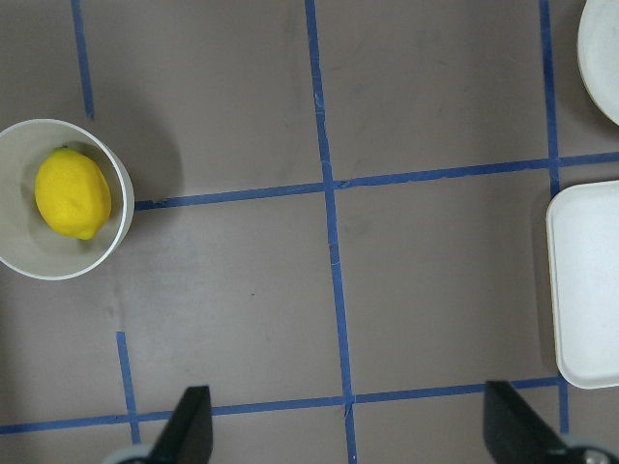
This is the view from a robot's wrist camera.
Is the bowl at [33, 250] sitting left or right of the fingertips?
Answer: left
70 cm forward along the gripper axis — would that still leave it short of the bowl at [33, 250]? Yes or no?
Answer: no
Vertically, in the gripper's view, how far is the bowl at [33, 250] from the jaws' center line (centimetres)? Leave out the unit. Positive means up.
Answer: 0.6
